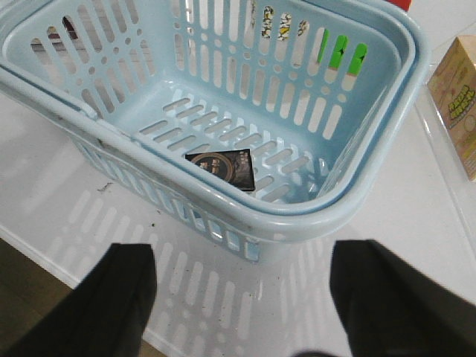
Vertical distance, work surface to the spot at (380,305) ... 28.5 centimeters
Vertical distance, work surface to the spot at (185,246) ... 0.0 centimeters
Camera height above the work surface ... 37.3 centimeters
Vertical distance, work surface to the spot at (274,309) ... 0.0 centimeters
